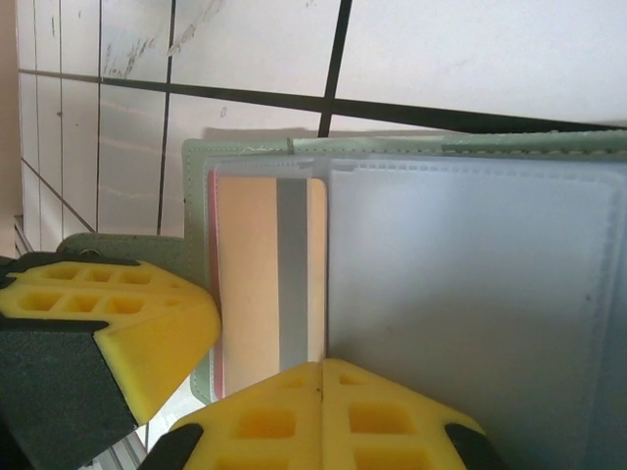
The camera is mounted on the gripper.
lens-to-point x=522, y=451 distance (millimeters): 64
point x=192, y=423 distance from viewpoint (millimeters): 63
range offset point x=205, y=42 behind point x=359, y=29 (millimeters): 51
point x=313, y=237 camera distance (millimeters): 91
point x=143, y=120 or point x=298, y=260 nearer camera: point x=298, y=260
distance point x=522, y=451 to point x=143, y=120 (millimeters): 196
